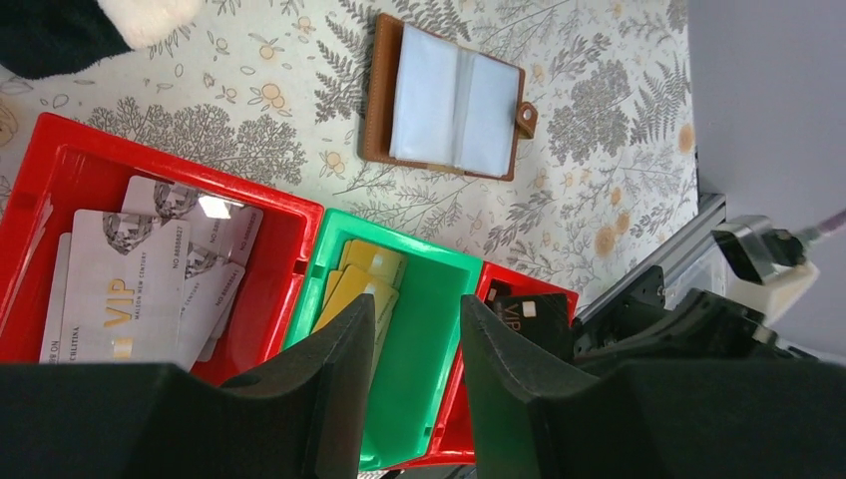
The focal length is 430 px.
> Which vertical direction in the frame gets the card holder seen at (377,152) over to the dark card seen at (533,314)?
down
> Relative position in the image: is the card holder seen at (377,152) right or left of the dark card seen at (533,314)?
left
